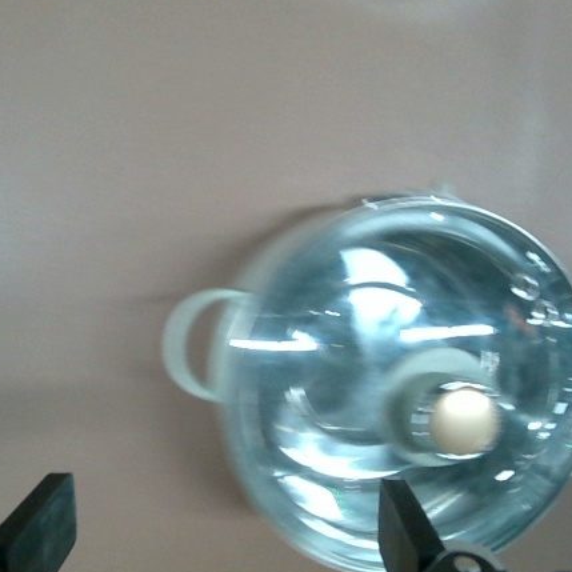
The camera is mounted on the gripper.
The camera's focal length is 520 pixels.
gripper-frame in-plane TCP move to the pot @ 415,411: right: 9 cm, up: 0 cm
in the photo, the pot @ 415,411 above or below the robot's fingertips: above
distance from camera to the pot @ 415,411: 27 cm
